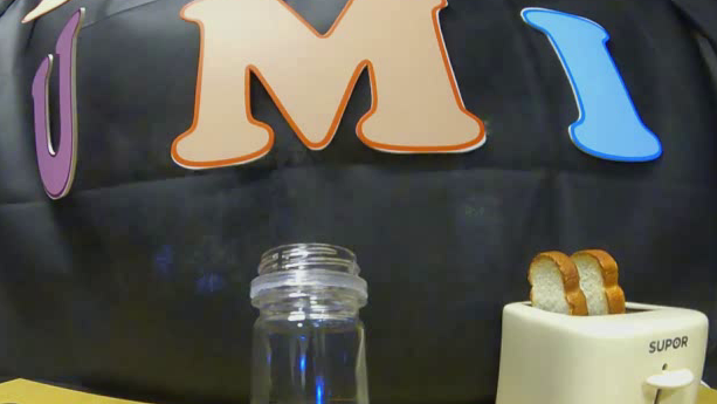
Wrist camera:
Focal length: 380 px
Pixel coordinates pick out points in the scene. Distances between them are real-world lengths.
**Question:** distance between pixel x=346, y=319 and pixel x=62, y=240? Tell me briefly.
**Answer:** ~0.528 m

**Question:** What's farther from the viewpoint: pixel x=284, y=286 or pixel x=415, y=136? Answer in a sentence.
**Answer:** Pixel x=415, y=136 is further away.

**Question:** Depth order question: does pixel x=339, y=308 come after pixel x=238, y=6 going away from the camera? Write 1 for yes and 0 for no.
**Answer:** 0

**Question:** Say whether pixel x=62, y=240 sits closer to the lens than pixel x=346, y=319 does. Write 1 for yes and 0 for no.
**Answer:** 0

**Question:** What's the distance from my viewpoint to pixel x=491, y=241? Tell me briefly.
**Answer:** 0.396 m from the camera.

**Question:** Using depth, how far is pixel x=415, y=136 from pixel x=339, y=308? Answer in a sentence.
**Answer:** It comes to 0.336 m.

